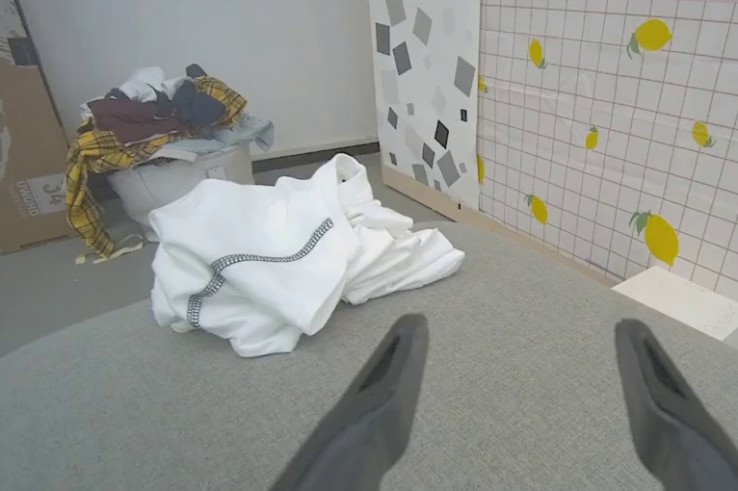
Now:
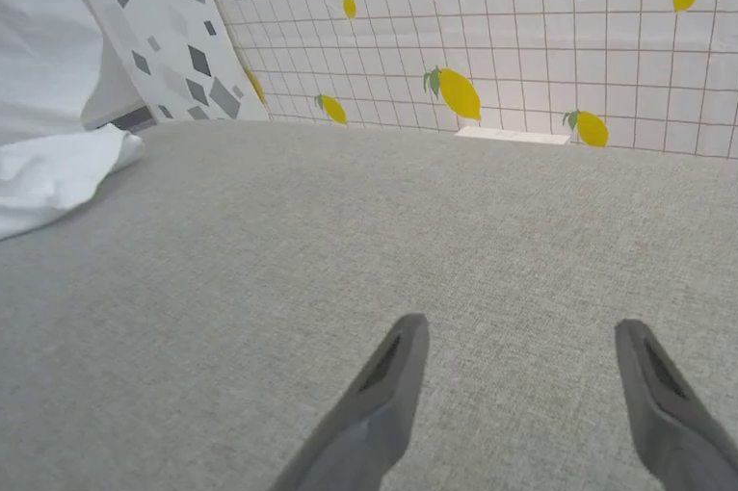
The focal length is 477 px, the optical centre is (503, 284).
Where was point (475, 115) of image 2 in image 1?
[669, 260]
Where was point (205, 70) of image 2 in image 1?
[443, 143]
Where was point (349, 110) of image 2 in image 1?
[552, 215]
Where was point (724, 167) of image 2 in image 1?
out of view
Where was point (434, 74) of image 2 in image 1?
[644, 216]
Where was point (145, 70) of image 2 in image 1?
[393, 125]
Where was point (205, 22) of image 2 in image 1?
[462, 110]
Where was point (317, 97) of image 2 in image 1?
[528, 196]
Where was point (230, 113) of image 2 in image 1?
[448, 180]
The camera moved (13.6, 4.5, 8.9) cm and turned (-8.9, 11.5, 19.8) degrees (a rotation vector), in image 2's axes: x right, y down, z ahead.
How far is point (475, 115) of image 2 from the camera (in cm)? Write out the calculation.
Match in image 1: (669, 260)
Lens distortion: small
Corrected for the turn = (669, 260) rotated by (8.9, -11.5, -19.8) degrees = (542, 150)
Parallax in x = 542 - 475 = 67 px
Pixels from centre = 542 - 503 = 39 px
Depth = (focal length × move right - pixels from centre × move ahead) / parallax = (477 × 13.6 - 39 × 8.9) / 67 = (6487.2 - 347.1) / 67 = 6140.1 / 67 = 91.6 cm
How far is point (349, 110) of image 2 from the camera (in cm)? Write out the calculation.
Match in image 1: (552, 215)
Lens distortion: small
Corrected for the turn = (552, 215) rotated by (8.9, -11.5, -19.8) degrees = (417, 141)
Parallax in x = 417 - 349 = 68 px
Pixels from centre = 417 - 503 = -86 px
Depth = (focal length × move right - pixels from centre × move ahead) / parallax = (477 × 13.6 - (-86) × 8.9) / 68 = (6487.2 - (-765.4)) / 68 = 7252.6 / 68 = 106.7 cm
